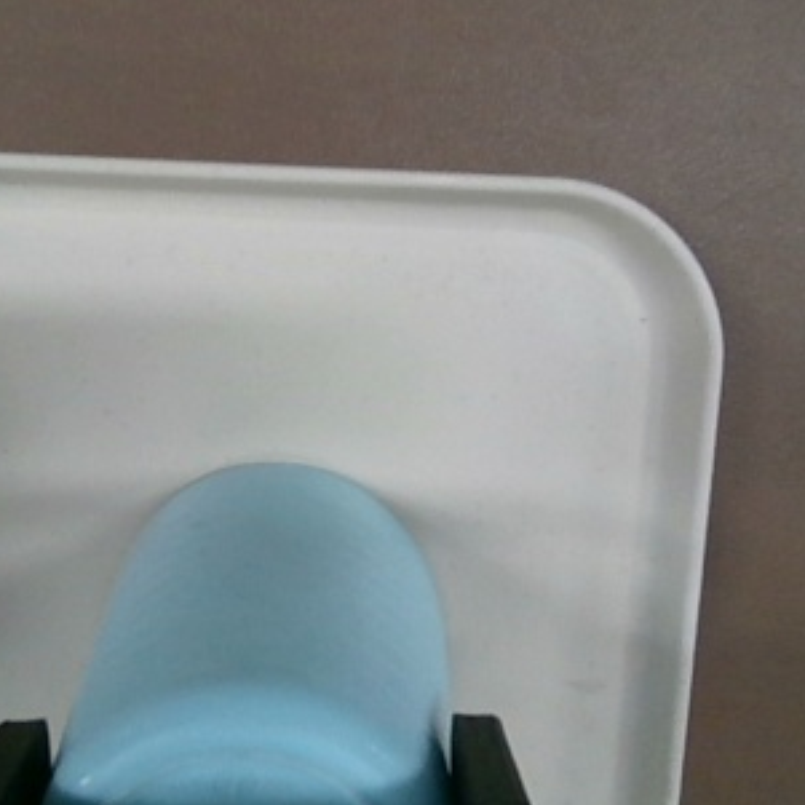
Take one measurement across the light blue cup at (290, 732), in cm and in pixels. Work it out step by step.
Actual span ≈ 5.1 cm
Edge pixels: (65, 732), (442, 732)
Apparent span = 442 − 65 = 377 px
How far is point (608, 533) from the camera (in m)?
0.210
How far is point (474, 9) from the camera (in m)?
0.199
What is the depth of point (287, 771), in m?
0.126
